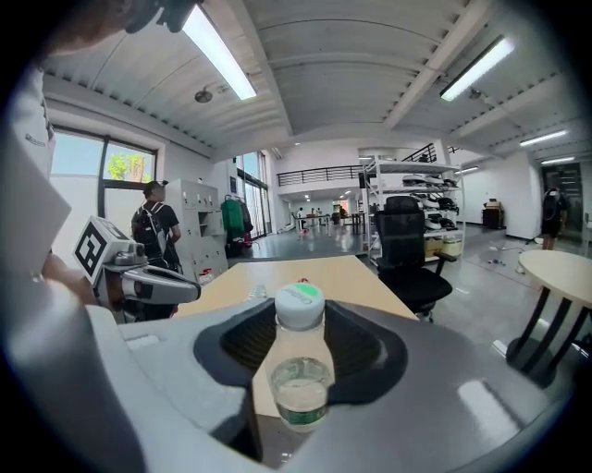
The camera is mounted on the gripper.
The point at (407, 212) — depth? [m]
1.06 meters
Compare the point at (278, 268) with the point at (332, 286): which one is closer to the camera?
The point at (332, 286)
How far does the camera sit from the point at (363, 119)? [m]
2.02 meters
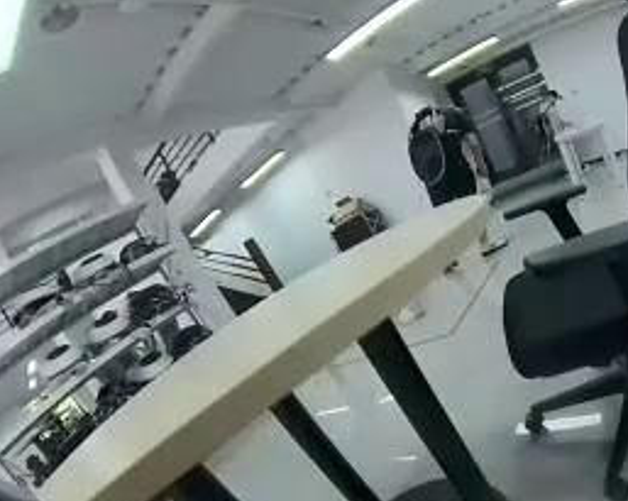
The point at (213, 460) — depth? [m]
2.38 meters
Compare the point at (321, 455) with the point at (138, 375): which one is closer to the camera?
The point at (321, 455)
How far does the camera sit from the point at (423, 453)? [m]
1.10 meters
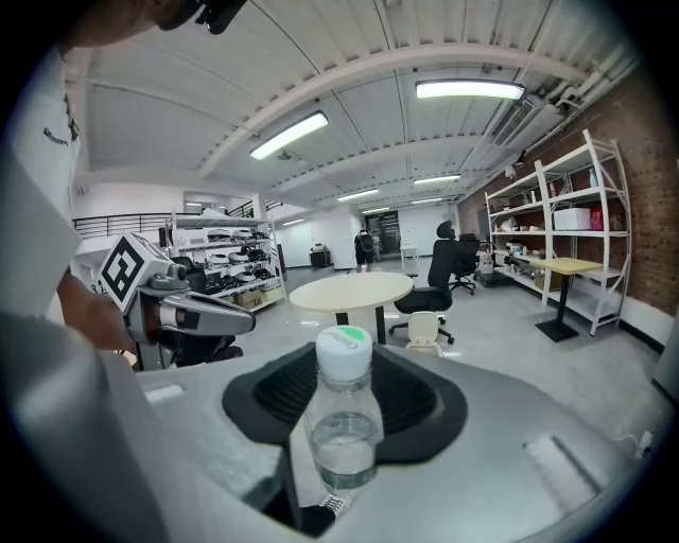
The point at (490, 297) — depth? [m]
1.92 meters
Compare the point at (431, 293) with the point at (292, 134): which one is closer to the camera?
The point at (431, 293)
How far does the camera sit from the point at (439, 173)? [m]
3.58 meters
